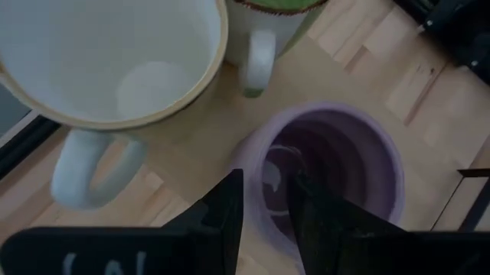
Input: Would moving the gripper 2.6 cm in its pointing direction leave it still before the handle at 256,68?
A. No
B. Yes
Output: B
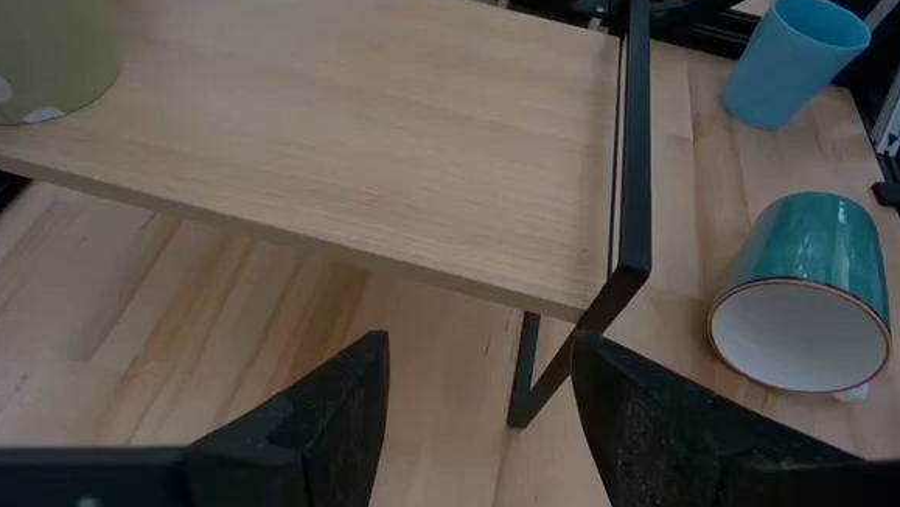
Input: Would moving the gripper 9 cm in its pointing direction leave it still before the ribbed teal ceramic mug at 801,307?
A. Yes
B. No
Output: A
